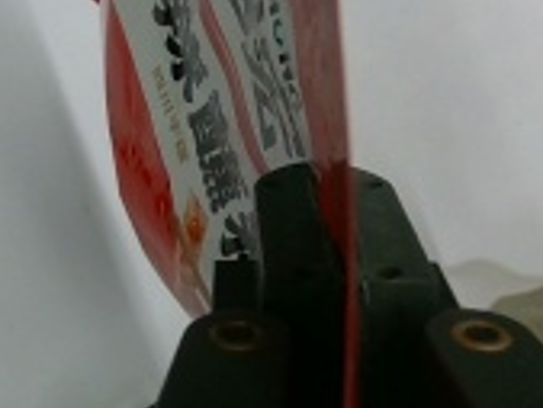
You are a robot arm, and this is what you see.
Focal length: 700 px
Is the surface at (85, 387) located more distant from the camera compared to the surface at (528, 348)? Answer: Yes.
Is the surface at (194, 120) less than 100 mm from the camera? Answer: No.
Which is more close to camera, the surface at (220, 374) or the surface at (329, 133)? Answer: The surface at (220, 374).
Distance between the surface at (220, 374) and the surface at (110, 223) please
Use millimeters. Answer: 285 mm.
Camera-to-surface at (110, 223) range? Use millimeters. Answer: 341 mm.
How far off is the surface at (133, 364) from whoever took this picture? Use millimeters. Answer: 341 mm.
